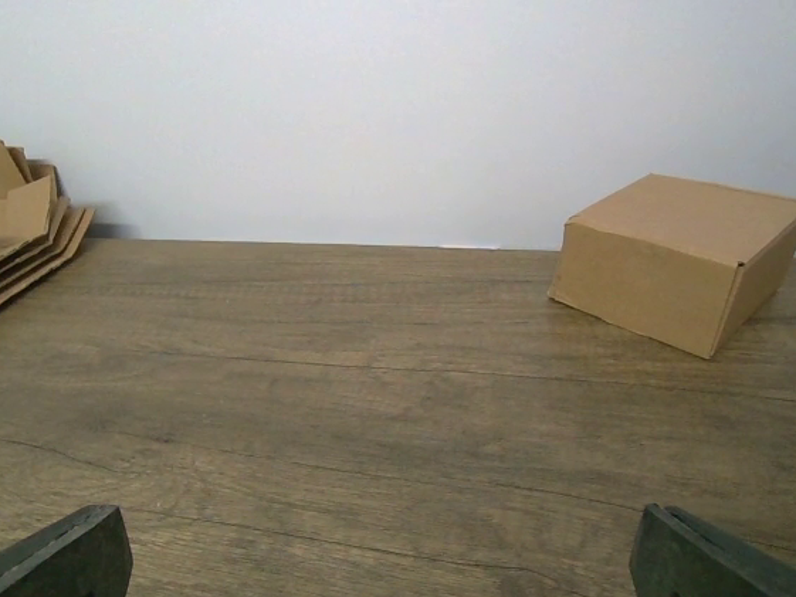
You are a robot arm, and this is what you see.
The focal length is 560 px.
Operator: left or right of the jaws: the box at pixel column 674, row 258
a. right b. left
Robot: a
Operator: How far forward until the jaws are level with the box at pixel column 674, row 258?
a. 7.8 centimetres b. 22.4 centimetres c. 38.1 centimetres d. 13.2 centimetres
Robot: b
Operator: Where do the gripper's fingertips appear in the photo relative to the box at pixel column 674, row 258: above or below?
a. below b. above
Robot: a
